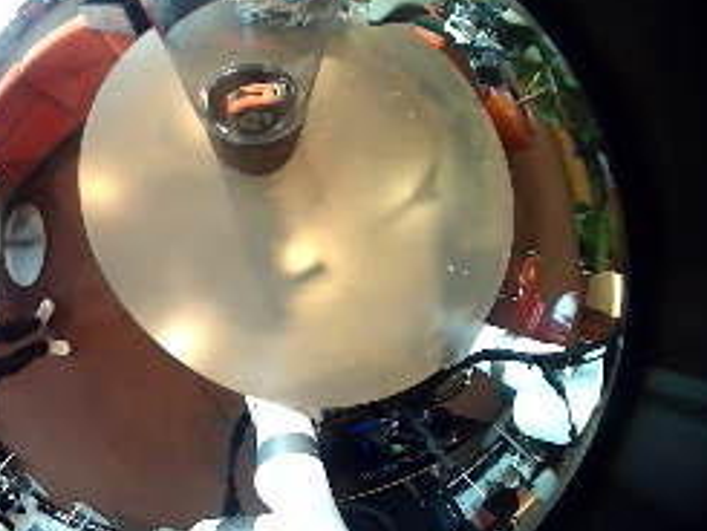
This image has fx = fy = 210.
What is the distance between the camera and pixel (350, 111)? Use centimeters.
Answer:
Pixel (350, 111) sits about 32.1 cm away.
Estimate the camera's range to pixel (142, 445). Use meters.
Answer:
Roughly 0.664 m from the viewpoint.
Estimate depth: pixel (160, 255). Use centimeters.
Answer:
20.6 cm, roughly.
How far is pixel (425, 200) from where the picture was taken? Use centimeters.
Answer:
That's 37.3 cm.
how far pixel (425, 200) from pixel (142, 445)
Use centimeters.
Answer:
It comes to 193.6 cm.
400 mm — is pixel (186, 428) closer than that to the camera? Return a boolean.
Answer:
False
